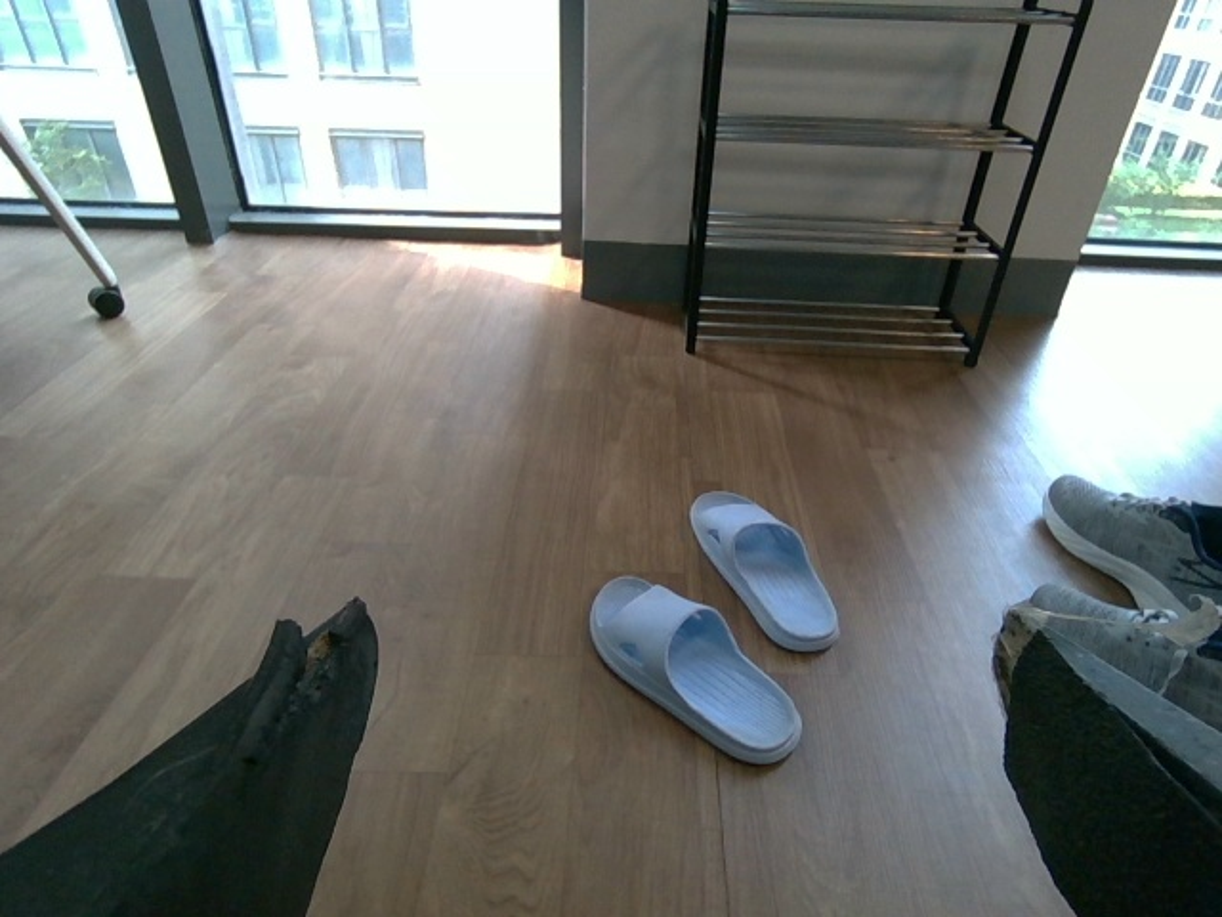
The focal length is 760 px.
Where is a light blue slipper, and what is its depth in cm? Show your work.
Location: (669, 644)
Endpoints: (598, 594), (799, 739)
Size in pixels = √((799 − 598)² + (739 − 594)²) = 248 px
Actual size ≈ 23.4 cm
Distance from the camera = focal length × actual size / size in pixels = 760 × 23.4 / 248 = 71.7 cm
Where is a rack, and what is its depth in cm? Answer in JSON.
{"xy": [736, 319], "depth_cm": 141.7}
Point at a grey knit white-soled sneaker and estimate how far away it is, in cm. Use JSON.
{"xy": [1148, 543], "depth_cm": 81.5}
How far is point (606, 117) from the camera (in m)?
1.285
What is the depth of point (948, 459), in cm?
102.8
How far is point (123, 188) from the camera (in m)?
1.893
